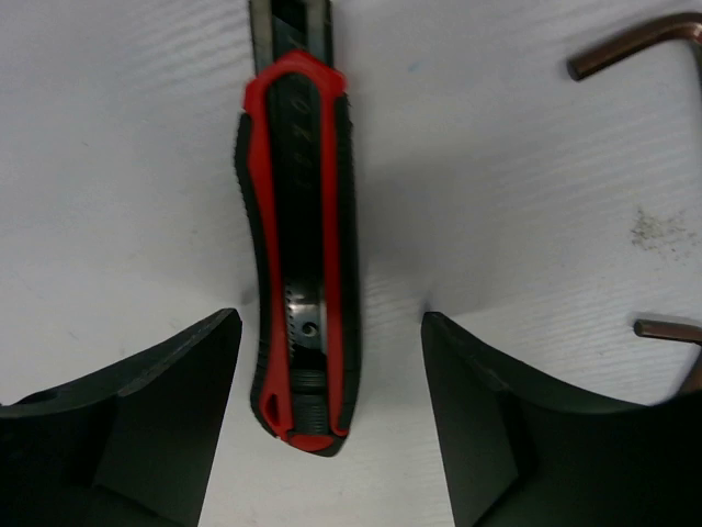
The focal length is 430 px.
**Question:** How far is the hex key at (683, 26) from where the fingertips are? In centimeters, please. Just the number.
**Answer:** 12.4

